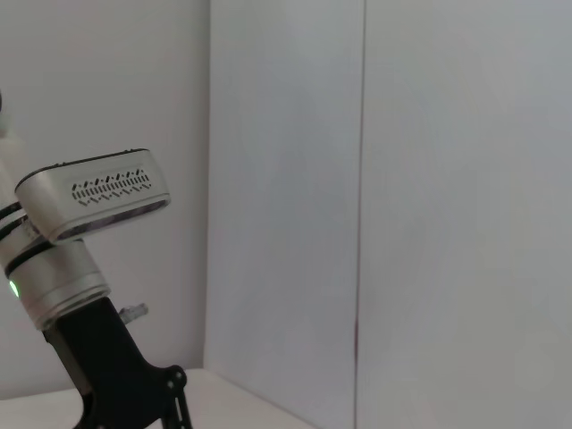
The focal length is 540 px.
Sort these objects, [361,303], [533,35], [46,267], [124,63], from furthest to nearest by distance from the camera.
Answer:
[124,63], [361,303], [533,35], [46,267]

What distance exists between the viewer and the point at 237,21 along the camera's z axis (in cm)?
93.8

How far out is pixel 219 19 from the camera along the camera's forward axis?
992mm

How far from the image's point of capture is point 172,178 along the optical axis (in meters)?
0.992

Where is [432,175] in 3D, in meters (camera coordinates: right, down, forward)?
(0.155, -0.045, 0.602)

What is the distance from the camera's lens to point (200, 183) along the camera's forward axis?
102.8 cm

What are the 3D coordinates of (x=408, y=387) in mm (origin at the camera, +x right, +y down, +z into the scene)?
(135, 198, 628)

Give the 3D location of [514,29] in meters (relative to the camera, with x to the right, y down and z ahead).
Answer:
(0.213, -0.180, 0.525)

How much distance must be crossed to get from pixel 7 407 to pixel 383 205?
0.607 metres

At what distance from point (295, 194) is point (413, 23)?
0.955 ft

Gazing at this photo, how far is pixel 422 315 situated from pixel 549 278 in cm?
15.5

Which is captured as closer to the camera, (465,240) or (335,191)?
(465,240)

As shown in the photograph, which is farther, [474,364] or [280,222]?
[280,222]

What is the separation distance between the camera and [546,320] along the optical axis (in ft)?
1.639

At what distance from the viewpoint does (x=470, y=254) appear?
0.563 m

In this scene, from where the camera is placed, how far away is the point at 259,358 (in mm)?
874

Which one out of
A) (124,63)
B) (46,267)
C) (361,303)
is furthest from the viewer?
(124,63)

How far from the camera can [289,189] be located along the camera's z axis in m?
0.814

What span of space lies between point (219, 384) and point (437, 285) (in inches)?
19.13

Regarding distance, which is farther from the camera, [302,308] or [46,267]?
[302,308]

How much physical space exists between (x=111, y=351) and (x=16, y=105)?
1.925 feet

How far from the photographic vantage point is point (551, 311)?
1.627ft

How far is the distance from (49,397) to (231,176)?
1.481 ft
